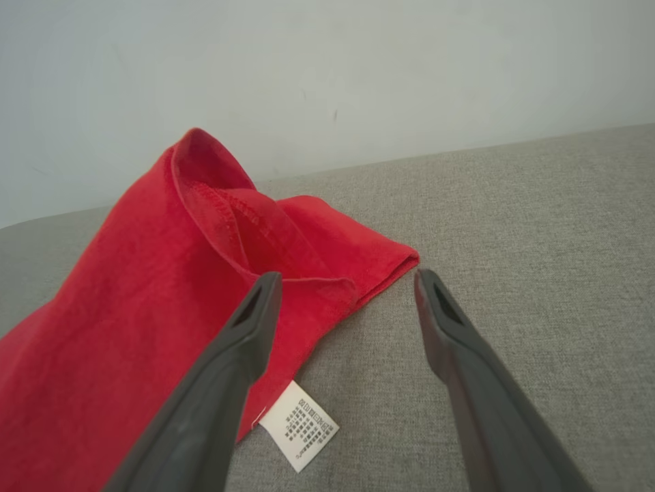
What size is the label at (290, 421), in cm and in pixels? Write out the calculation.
Actual size ≈ 3.0 cm
Edge pixels: (273, 404), (320, 451)
Size in the image = √((320 - 273)² + (451 - 404)²) = 66 px
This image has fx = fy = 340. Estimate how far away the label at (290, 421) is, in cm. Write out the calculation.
Depth = focal length × actual size / size in the image = 340 × 3.0 / 66 = 15.5 cm
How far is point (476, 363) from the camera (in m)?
0.07
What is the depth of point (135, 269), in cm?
13.3
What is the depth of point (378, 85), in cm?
40.7
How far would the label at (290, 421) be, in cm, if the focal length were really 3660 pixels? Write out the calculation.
Depth = focal length × actual size / size in the image = 3660 × 3.0 / 66 = 166.4 cm
